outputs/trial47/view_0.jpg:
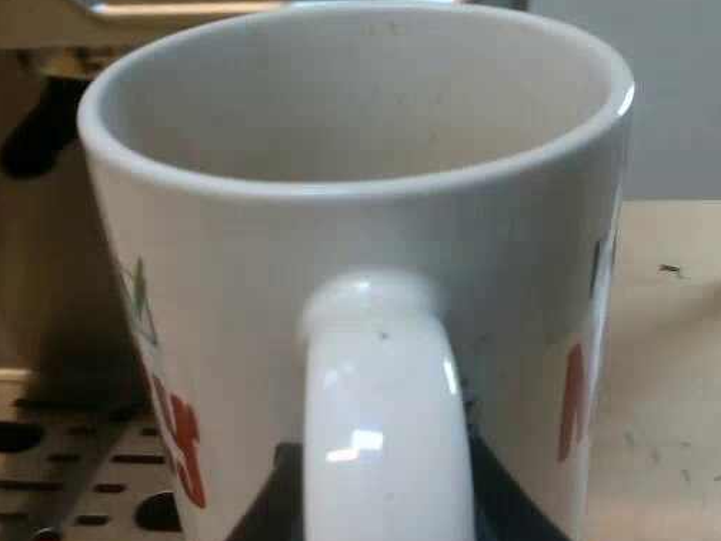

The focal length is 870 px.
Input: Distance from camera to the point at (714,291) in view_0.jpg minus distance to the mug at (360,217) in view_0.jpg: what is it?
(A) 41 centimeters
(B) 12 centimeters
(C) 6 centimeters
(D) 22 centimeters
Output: A
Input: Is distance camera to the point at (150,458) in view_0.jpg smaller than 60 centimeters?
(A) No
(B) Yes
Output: B
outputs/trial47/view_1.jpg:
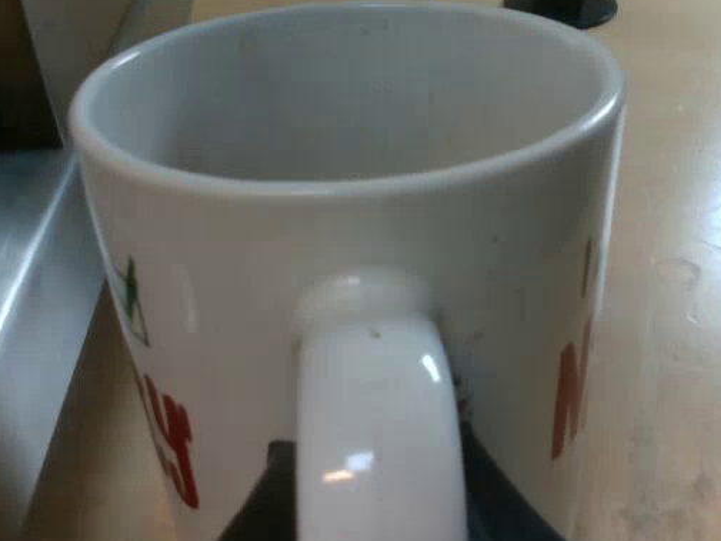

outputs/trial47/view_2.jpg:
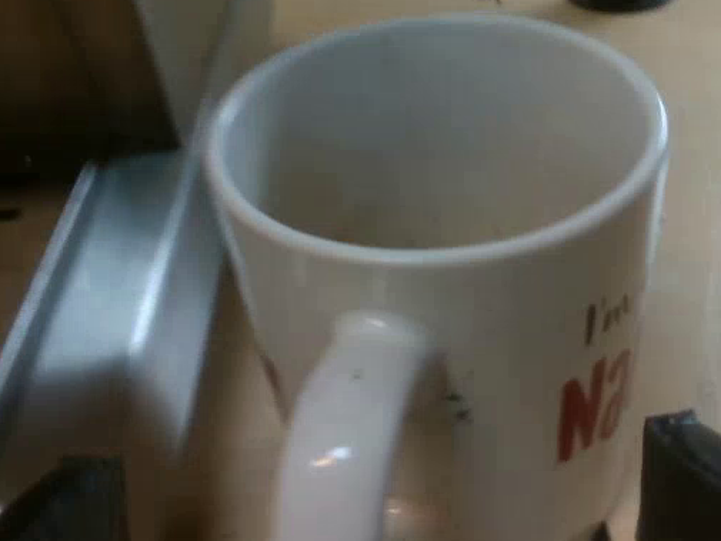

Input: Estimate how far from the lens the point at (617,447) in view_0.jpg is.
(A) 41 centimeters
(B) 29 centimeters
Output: A
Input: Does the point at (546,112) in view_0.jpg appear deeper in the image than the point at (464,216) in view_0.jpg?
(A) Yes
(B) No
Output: A
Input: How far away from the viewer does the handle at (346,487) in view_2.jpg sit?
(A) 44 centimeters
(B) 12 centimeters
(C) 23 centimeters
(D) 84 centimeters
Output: B
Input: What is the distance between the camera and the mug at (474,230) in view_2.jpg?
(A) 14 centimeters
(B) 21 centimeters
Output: B
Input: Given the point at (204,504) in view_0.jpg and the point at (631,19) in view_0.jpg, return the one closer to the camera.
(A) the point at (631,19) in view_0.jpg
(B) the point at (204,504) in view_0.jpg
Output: B
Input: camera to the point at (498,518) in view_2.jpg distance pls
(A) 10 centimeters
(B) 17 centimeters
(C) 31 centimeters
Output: B
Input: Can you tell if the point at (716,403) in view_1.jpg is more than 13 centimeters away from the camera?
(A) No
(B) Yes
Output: B
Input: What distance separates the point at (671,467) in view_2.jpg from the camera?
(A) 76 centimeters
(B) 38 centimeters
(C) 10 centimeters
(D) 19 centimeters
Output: C
